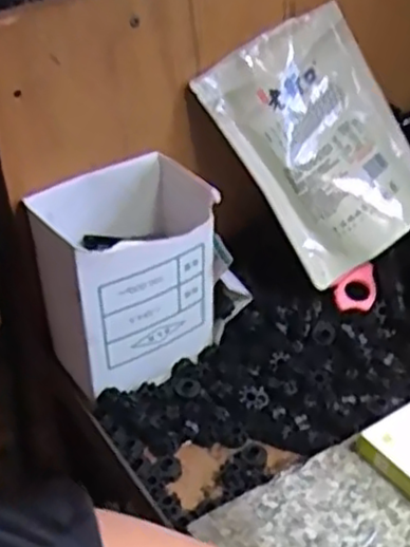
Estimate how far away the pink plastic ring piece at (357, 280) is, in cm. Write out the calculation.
Edges: (365, 263), (365, 311)
Physical span ~ 3.9 cm
Span in pixels = 311 - 263 = 48 px
Focal length ~ 750 px
Distance from the camera = focal length * physical span / span in pixels = 750 * 3.9 / 48 = 60.9 cm
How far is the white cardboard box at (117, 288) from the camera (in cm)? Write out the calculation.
Edges: (131, 158), (131, 389)
Physical span ~ 18.0 cm
Span in pixels = 389 - 158 = 231 px
Distance from the camera = focal length * physical span / span in pixels = 750 * 18.0 / 231 = 58.4 cm
